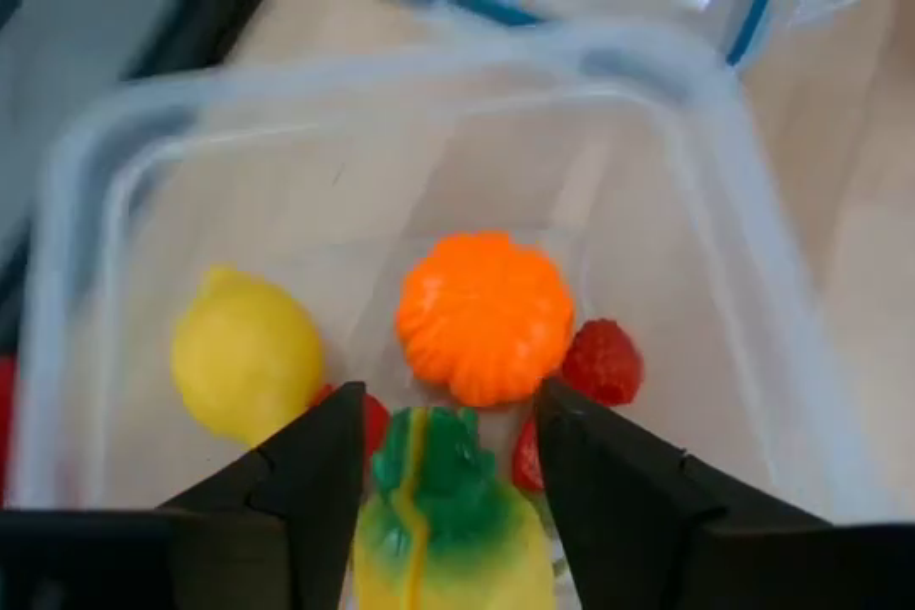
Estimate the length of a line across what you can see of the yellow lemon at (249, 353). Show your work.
Actual size ≈ 4.2 cm
Edges: (205, 425), (287, 294)
Apparent size = √((287 − 205)² + (425 − 294)²) = 155 px
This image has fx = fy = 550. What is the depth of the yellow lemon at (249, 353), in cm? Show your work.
Distance = focal length × actual size ÷ apparent size = 550 × 4.2 ÷ 155 = 14.9 cm
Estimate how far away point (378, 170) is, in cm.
20.5
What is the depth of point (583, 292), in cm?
18.7
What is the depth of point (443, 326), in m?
0.148
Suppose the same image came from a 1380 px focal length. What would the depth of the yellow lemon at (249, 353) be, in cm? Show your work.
Distance = focal length × actual size ÷ apparent size = 1380 × 4.2 ÷ 155 = 37.4 cm
